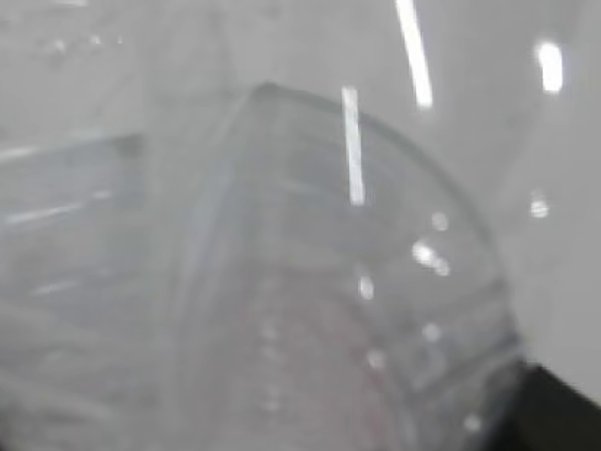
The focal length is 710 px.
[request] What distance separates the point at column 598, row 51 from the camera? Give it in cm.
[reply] 37.3
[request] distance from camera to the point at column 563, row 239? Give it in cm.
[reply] 37.9
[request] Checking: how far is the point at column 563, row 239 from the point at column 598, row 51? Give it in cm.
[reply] 9.7
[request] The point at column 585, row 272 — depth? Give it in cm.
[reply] 37.4
